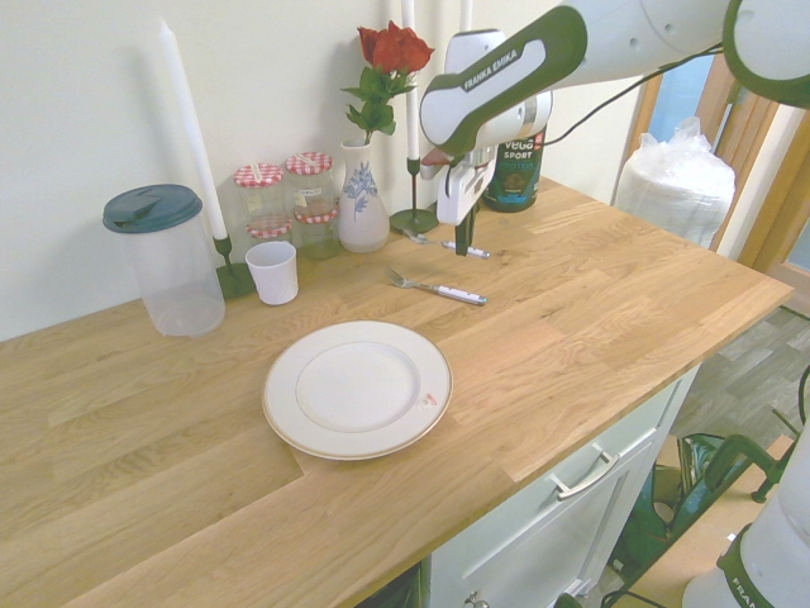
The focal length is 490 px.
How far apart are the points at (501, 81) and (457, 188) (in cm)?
21.4
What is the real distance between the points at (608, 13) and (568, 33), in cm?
3.4
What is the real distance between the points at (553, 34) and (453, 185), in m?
0.283
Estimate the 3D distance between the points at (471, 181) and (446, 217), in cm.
7.8
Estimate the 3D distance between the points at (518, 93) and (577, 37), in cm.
7.8
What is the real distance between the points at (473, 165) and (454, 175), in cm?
5.4
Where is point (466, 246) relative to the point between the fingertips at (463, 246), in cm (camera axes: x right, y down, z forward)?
0.3, 0.2, -1.6
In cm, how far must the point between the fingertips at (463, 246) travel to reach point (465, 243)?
1.9
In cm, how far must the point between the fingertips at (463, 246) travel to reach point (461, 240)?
2.4
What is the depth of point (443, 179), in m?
0.724
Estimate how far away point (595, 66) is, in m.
0.457
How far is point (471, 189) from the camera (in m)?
0.775
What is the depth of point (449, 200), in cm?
73.0
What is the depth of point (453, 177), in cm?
71.9
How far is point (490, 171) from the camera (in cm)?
85.2
